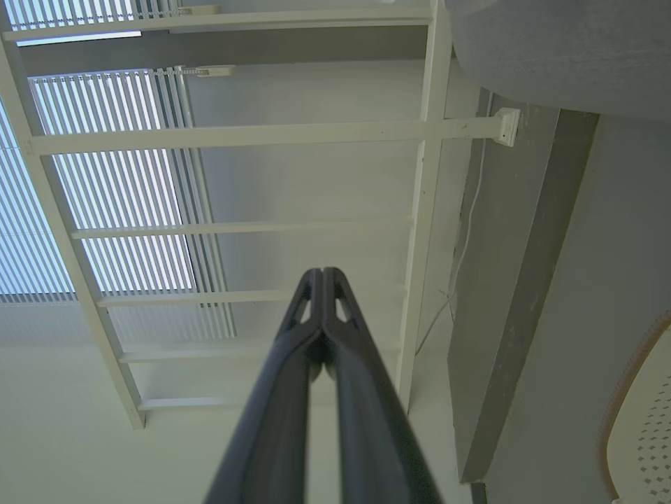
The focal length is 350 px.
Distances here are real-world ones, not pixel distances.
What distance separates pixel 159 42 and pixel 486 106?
2.210 ft

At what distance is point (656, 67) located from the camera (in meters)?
0.159

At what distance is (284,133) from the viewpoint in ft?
2.076

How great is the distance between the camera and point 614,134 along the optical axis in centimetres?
50.9

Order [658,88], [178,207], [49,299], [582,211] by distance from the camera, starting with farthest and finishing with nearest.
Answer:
[49,299] > [178,207] > [582,211] > [658,88]

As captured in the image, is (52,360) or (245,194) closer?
(245,194)

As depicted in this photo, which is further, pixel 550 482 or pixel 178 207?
pixel 178 207

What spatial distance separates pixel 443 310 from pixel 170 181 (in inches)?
31.60

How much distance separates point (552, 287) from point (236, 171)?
2.373 ft

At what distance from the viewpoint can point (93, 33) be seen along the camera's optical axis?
63.9cm

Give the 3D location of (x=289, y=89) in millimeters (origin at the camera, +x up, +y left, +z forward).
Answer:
(368, 103, 766)

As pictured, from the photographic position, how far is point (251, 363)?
1078 mm

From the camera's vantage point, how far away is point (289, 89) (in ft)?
2.514

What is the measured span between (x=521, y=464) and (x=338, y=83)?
0.938 m

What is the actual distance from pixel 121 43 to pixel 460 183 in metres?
0.804

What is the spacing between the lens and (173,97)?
2.357 feet

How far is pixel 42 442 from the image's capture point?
0.934 meters

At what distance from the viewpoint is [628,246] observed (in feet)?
1.649

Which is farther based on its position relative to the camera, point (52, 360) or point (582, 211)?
point (52, 360)

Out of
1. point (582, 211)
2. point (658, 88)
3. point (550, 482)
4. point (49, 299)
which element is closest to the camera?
point (658, 88)

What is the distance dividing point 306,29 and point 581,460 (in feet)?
3.169

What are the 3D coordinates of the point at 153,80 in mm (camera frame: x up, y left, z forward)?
(365, 386, 695)

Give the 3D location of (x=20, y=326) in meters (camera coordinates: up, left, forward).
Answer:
(-0.244, 1.028, 1.025)
